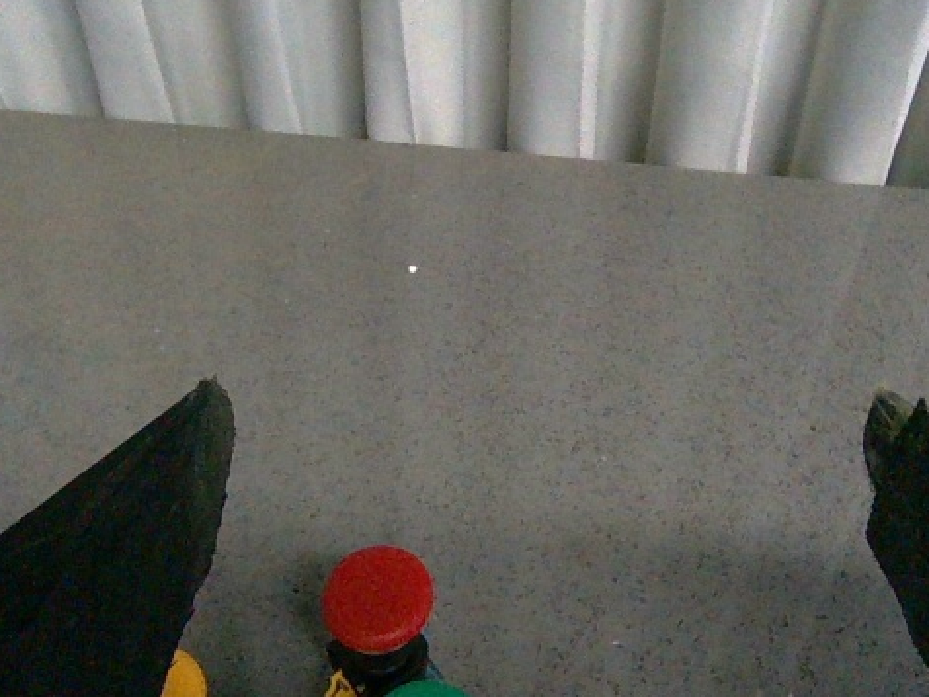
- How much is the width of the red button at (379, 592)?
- 3.6 cm
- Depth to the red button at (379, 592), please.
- 26.2 cm
